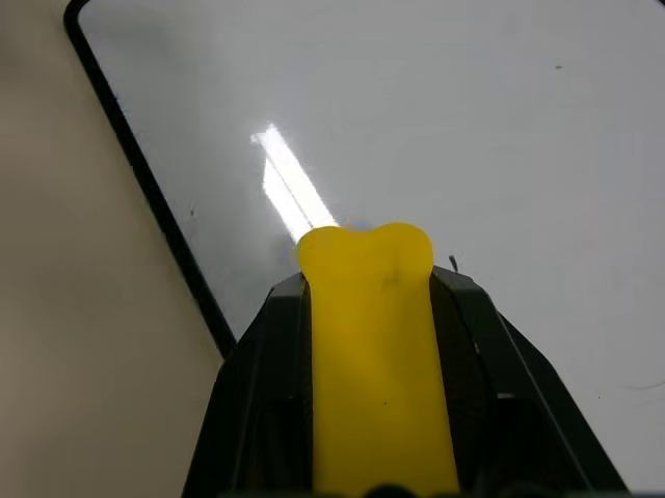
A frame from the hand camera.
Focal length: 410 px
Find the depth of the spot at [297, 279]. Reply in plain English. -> The scene depth at the spot at [297, 279] is 3.6 inches.
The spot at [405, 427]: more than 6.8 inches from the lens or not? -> No.
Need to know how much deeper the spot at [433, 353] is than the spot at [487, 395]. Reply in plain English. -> Relative to the camera, the spot at [433, 353] is deeper than the spot at [487, 395] by 0.8 inches.
